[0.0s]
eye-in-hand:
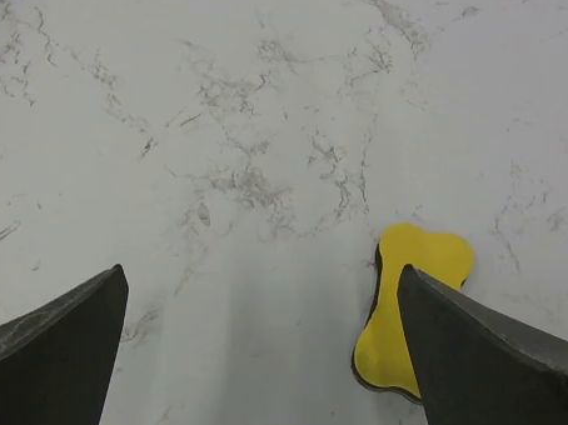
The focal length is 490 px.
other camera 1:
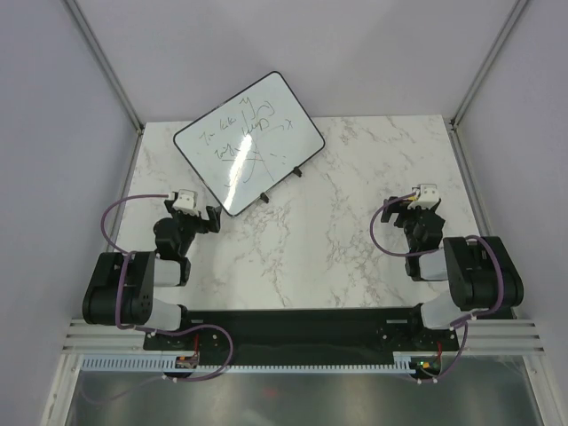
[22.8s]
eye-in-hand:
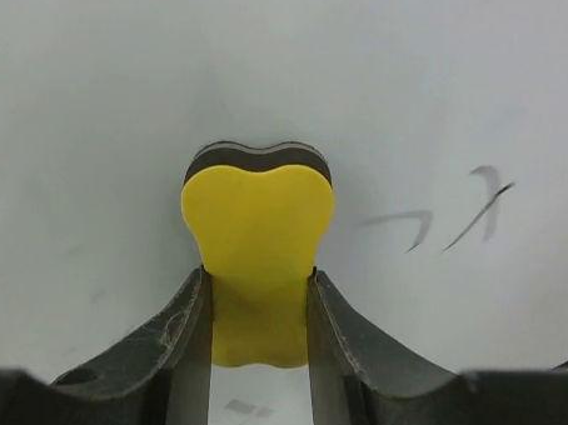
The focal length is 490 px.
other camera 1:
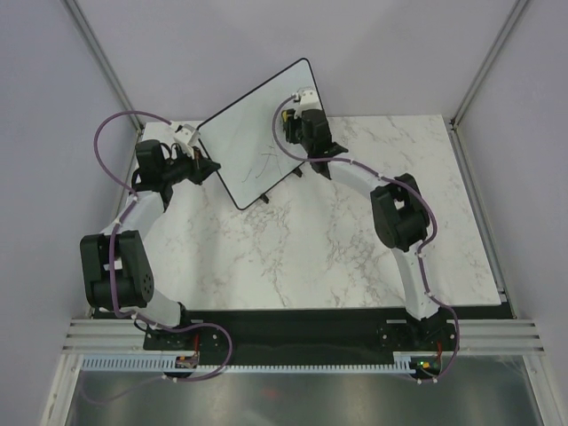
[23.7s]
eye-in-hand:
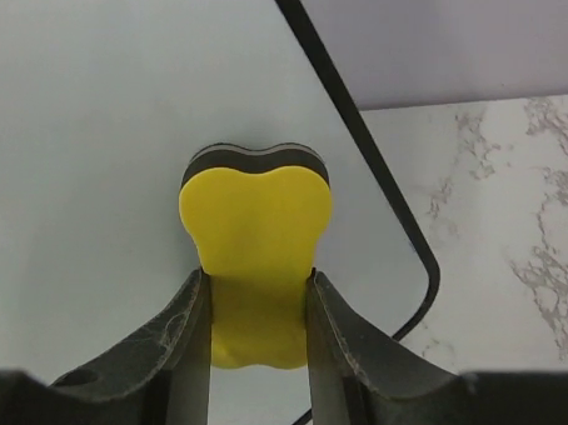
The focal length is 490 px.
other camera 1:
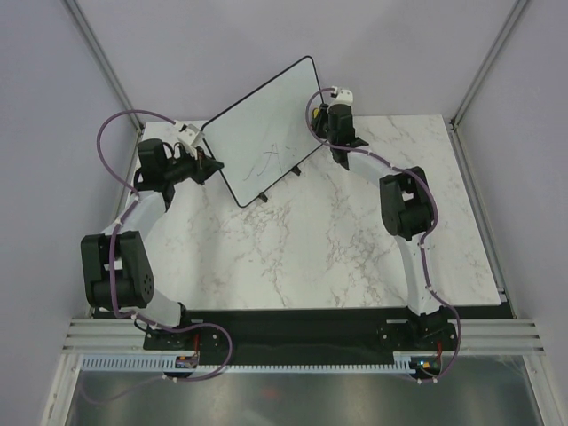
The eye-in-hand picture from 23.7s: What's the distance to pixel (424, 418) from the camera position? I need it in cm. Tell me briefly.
Maybe 4.5 cm.
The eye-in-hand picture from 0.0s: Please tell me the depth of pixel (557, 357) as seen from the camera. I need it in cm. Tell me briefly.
Its depth is about 8.6 cm.
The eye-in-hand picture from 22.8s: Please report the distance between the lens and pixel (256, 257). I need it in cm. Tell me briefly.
It's about 12.8 cm away.
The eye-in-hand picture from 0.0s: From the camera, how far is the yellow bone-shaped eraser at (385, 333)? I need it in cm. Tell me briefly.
I'd estimate 19.2 cm.
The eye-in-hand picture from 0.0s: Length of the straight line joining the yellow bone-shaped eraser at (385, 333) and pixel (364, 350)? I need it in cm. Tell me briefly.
Best guess: 1.1 cm.
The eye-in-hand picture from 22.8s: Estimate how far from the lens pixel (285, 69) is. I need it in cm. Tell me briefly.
Maybe 14.4 cm.
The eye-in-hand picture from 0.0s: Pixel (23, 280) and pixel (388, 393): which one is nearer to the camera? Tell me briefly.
Pixel (388, 393) sits closer.
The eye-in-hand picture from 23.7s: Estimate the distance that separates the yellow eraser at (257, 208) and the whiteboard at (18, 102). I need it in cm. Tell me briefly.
About 6.9 cm, straight-line.
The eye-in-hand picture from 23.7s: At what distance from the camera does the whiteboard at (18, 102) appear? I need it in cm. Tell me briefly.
About 12.6 cm.
